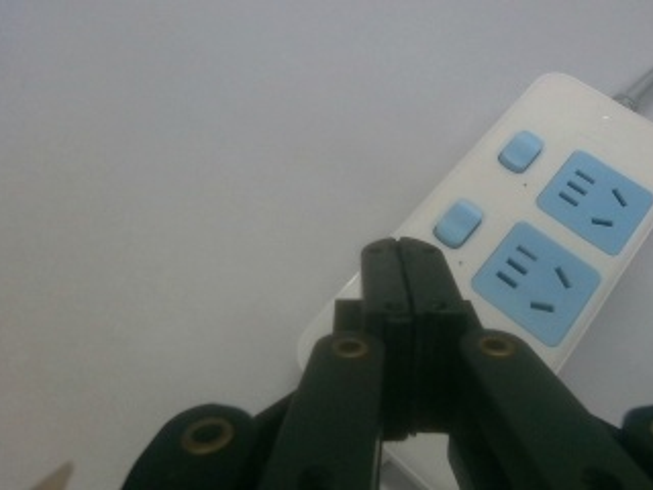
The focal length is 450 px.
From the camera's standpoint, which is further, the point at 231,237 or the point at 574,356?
the point at 231,237

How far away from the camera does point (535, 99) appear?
0.591 ft

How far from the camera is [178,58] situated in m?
0.238

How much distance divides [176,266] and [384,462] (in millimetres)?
112

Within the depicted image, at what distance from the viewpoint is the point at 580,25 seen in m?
0.236

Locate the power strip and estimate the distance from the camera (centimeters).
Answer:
(498, 246), 15.3 centimeters

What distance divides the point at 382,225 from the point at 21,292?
0.151 metres

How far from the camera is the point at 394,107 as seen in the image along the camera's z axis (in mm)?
218

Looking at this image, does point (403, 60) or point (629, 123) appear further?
point (403, 60)

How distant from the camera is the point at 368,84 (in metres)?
0.225

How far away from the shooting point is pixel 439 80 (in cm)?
22.4

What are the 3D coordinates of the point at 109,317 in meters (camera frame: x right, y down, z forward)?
(-0.086, 0.029, 0.182)

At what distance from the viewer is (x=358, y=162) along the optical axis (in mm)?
206

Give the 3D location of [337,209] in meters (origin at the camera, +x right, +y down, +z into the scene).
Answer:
(0.005, -0.016, 0.197)

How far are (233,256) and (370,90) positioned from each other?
0.108 m

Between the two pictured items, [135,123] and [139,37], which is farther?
[139,37]

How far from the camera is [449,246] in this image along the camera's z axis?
0.154 meters

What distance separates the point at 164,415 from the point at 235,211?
8.6cm
